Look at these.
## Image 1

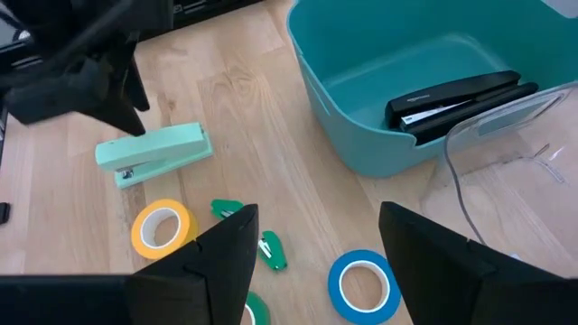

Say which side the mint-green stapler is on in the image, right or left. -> Left
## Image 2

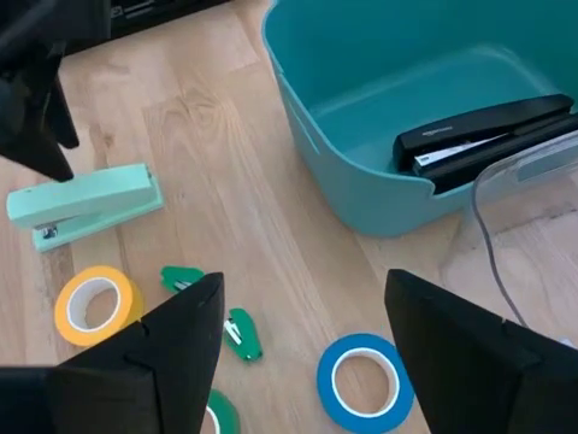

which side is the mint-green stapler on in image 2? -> Left
